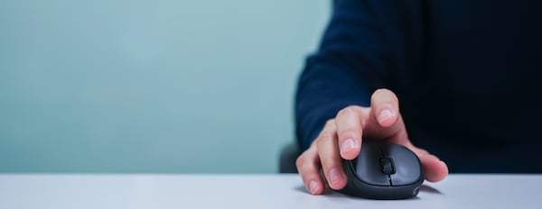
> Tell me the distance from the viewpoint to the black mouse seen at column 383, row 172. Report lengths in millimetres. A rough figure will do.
~670 millimetres.
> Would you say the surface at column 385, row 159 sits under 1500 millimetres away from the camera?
Yes.
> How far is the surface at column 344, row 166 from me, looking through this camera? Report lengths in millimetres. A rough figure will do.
~682 millimetres.
